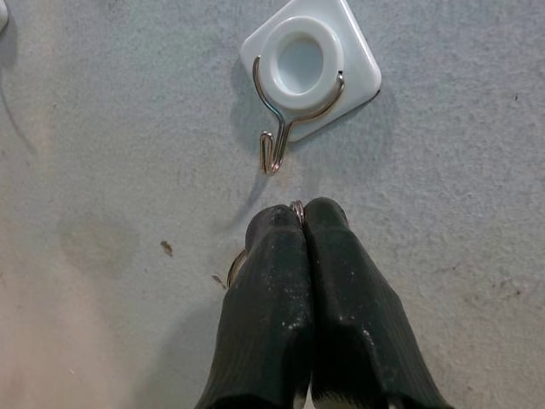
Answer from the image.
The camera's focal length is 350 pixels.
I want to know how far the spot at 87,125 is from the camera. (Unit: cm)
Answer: 19.0
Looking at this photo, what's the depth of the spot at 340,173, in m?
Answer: 0.126
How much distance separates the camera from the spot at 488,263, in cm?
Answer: 10.9
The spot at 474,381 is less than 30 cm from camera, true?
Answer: yes
